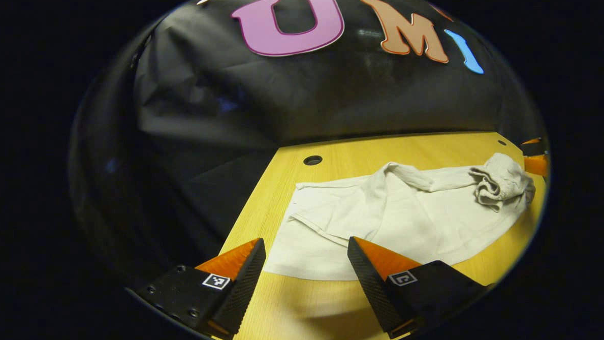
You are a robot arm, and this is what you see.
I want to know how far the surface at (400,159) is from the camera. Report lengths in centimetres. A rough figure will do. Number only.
36
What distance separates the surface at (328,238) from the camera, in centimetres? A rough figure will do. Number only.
20
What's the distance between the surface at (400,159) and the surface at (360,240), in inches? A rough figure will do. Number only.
13
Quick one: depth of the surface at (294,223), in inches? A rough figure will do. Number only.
10
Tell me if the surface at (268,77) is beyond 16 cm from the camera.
yes
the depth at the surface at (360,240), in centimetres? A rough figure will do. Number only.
13
